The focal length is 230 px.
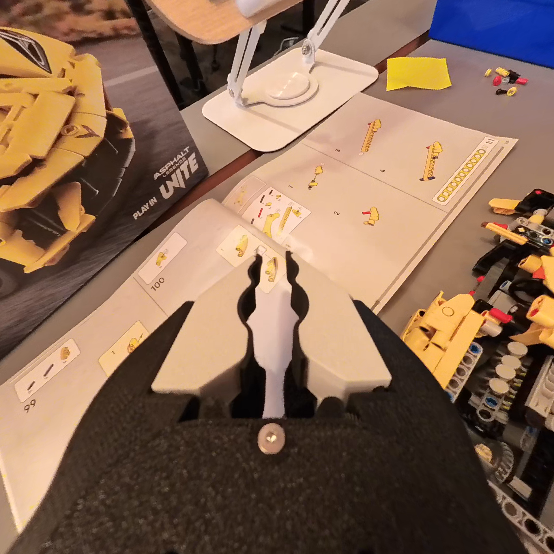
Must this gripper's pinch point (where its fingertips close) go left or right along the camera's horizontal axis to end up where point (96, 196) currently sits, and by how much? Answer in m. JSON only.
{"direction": "left", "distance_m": 0.157}

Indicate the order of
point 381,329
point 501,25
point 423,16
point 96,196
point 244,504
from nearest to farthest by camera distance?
point 244,504 → point 381,329 → point 96,196 → point 501,25 → point 423,16

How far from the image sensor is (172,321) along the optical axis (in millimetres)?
85

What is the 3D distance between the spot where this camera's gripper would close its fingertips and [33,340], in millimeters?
245

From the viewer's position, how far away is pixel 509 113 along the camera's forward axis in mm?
267

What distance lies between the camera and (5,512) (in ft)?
0.529

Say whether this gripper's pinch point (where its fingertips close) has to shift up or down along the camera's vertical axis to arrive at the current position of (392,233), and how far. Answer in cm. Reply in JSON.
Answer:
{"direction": "up", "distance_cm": 2.5}

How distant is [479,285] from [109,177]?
12.46 inches

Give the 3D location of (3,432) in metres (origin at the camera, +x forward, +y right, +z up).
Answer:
(0.182, -0.215, -0.122)

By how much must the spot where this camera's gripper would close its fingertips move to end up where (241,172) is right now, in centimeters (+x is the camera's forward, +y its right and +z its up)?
(12.8, -4.3, 11.2)

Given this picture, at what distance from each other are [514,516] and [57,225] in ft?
1.091

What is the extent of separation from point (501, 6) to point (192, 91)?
6.121 ft

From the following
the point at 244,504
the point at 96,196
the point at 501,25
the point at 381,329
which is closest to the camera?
the point at 244,504

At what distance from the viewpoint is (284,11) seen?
80.79 inches

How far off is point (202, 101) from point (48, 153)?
0.893 feet

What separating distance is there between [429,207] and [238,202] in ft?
0.618

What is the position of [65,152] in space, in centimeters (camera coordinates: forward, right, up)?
(17.3, -15.8, 9.3)

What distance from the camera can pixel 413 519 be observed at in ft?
0.130

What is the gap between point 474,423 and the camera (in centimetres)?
13.5

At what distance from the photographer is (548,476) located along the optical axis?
12.0 centimetres

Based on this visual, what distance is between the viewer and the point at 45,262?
19.8cm

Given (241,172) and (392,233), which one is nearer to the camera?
(392,233)

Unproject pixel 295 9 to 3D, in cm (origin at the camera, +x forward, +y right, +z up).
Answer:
(202.7, 15.7, 233.1)

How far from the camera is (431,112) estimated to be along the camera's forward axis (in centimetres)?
28.4

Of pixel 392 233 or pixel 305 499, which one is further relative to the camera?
pixel 392 233

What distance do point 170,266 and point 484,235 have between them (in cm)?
28.5

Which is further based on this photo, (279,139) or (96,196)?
(279,139)
